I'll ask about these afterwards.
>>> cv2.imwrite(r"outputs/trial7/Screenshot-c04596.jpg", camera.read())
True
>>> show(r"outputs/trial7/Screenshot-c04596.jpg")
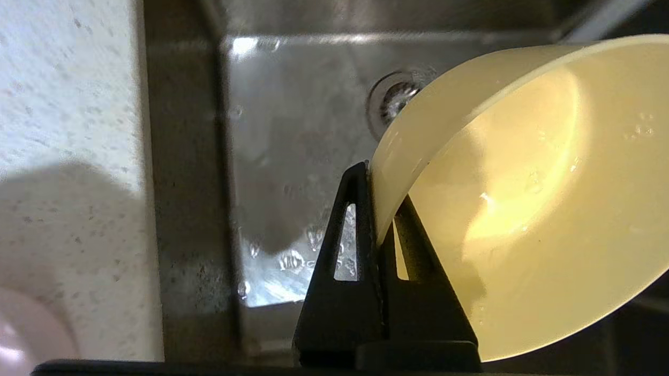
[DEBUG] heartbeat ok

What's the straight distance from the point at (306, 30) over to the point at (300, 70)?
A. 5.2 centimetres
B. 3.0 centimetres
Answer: A. 5.2 centimetres
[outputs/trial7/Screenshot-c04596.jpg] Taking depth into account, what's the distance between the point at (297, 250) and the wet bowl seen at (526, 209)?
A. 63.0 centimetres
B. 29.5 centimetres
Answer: B. 29.5 centimetres
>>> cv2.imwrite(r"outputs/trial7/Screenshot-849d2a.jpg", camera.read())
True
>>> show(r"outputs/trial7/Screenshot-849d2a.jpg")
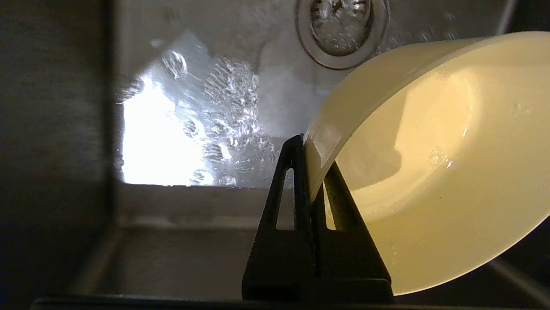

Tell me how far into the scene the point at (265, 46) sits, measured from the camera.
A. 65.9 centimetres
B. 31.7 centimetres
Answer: B. 31.7 centimetres
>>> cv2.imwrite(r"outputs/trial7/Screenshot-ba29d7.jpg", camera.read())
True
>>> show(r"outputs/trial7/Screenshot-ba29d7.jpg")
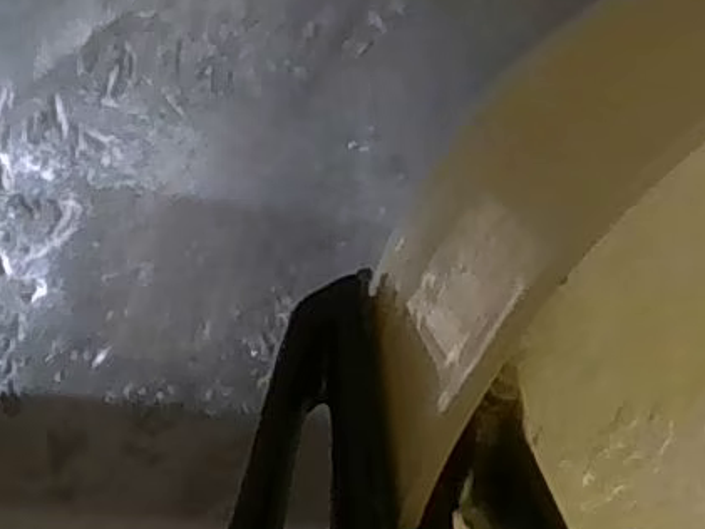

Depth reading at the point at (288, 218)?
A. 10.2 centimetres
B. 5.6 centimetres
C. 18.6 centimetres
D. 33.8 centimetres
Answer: D. 33.8 centimetres
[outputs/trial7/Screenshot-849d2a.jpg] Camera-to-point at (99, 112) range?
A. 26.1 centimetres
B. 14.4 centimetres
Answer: A. 26.1 centimetres
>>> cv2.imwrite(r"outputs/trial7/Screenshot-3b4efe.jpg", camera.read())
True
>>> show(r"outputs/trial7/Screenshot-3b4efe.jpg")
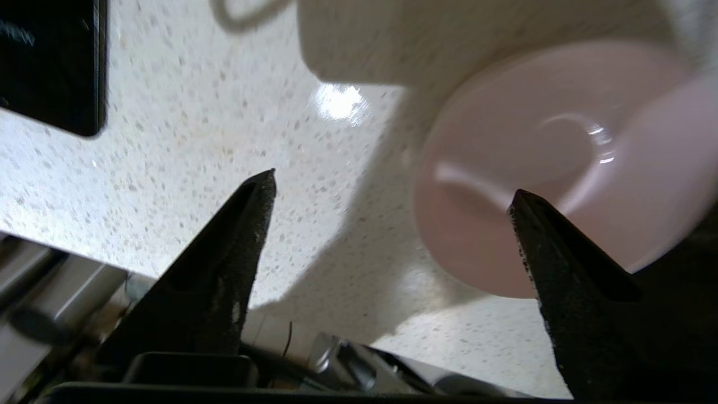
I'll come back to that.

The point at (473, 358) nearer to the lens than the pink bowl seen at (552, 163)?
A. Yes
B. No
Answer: B. No
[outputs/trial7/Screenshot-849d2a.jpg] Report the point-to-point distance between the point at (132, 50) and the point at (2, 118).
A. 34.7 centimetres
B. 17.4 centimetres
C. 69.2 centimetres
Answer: B. 17.4 centimetres
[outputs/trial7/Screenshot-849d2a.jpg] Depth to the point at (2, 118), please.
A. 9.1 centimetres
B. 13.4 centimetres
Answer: B. 13.4 centimetres
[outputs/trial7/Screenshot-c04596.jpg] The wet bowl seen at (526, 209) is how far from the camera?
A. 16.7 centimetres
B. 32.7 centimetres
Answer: A. 16.7 centimetres
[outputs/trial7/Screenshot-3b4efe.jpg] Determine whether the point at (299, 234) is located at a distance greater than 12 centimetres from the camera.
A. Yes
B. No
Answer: A. Yes
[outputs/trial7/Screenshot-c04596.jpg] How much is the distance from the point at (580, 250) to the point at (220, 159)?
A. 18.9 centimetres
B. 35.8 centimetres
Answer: B. 35.8 centimetres
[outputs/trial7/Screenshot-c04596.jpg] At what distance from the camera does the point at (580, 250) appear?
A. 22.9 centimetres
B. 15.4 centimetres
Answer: B. 15.4 centimetres
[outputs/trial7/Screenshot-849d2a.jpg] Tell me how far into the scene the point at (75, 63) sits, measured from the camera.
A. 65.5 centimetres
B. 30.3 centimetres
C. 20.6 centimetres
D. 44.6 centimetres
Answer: C. 20.6 centimetres
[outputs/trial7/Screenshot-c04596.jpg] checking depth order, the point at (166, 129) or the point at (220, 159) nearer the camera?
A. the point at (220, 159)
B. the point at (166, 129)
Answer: B. the point at (166, 129)
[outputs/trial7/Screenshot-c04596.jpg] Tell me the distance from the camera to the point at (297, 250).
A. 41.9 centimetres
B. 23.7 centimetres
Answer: A. 41.9 centimetres
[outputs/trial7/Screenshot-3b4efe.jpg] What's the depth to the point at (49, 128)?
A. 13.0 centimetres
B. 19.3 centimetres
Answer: B. 19.3 centimetres
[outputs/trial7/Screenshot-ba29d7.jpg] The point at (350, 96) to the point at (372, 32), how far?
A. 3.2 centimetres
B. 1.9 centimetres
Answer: B. 1.9 centimetres
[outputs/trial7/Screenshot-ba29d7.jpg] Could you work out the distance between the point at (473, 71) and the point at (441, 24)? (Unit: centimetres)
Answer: 1.8 centimetres
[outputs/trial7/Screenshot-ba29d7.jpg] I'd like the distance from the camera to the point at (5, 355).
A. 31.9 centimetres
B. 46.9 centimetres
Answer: A. 31.9 centimetres
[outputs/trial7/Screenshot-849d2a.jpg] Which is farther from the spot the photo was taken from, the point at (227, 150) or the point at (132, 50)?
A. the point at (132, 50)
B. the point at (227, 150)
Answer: B. the point at (227, 150)
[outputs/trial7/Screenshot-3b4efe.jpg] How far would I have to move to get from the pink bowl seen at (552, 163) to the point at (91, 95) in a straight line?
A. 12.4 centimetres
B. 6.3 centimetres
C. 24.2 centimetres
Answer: C. 24.2 centimetres
